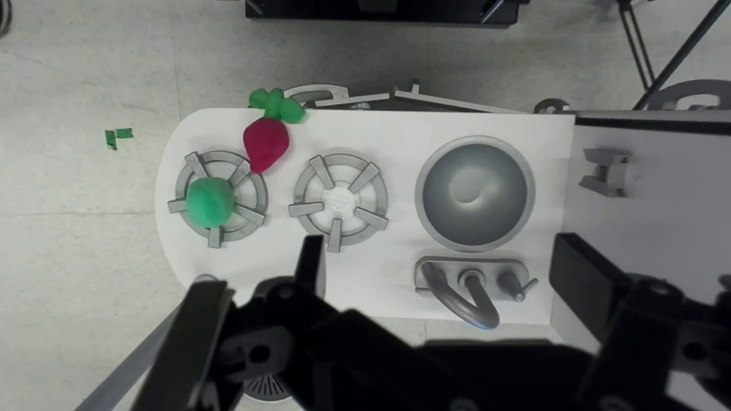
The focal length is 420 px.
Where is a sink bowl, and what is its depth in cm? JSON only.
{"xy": [476, 184], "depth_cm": 58.6}
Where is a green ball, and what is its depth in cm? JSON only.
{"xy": [209, 200], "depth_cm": 53.0}
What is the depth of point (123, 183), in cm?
106.3
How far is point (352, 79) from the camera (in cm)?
97.9
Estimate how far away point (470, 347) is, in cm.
9.6
